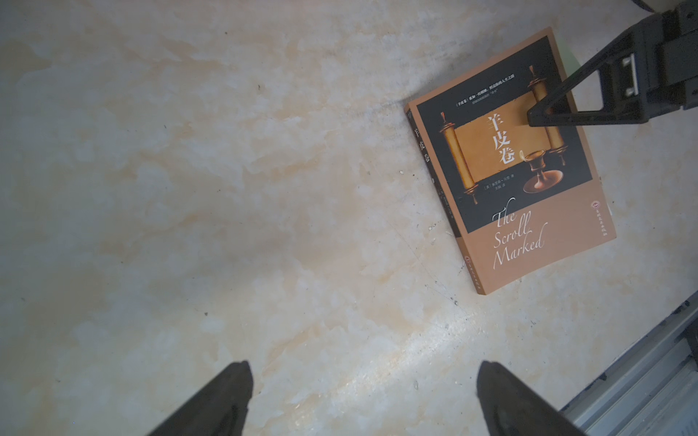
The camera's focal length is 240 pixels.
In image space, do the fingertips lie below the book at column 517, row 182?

yes

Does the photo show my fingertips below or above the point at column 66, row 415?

above

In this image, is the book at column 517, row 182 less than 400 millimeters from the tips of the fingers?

yes

